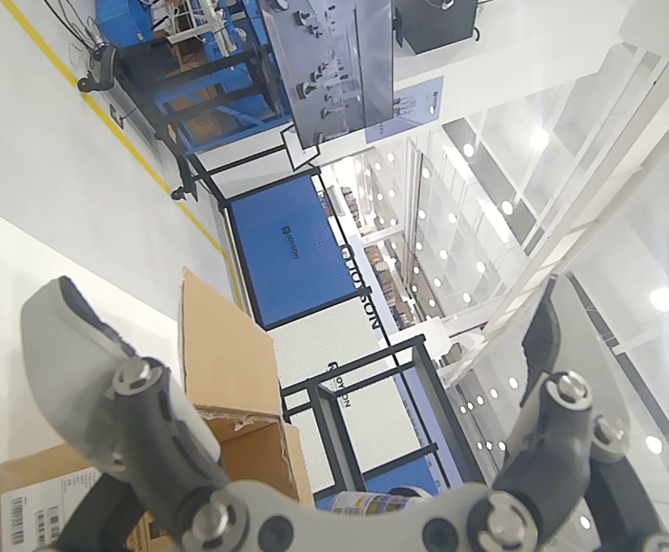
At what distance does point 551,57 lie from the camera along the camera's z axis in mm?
3477

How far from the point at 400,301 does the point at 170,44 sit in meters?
4.751

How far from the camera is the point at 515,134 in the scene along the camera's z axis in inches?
190.36

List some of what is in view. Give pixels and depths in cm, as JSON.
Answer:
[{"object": "box", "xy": [230, 355], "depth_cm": 42.8}]

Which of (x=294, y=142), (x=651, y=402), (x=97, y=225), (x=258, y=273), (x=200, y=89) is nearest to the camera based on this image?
(x=97, y=225)

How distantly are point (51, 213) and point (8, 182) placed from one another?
19.1 cm

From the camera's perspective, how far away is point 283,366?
3.406 metres

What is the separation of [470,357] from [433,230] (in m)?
2.237

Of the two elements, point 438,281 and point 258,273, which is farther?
point 438,281

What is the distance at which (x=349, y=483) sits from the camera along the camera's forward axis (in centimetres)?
108.4

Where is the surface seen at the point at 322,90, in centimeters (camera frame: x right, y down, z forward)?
(-8.9, -132.9, 272.7)

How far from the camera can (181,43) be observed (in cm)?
278.2

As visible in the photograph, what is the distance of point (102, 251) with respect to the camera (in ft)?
5.811

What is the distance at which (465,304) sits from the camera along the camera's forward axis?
656.0 centimetres

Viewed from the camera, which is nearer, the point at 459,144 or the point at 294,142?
the point at 294,142

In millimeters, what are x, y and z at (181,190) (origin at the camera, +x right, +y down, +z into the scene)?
(-1144, -646, 2941)

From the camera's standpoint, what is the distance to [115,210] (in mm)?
2010

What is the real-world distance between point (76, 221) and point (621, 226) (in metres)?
5.431
